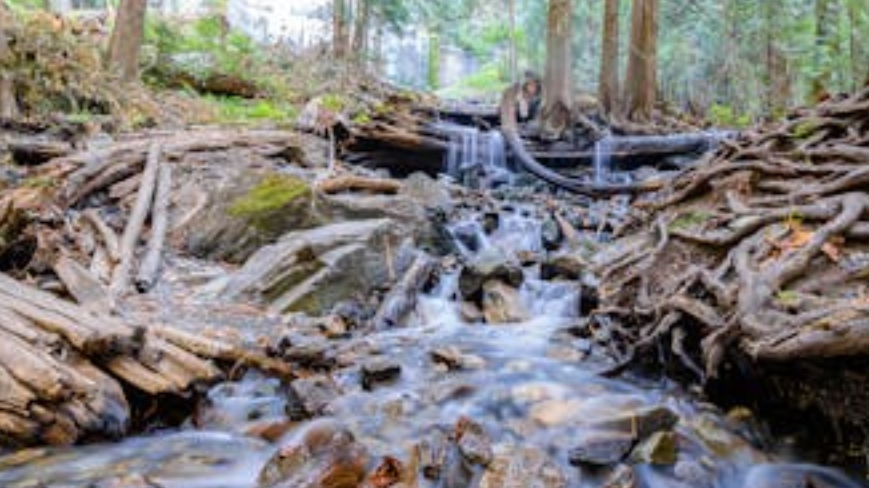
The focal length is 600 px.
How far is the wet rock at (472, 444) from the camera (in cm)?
311.3
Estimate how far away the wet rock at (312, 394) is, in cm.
375.8
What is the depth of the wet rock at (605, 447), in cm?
317.6
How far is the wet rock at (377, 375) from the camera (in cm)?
422.7
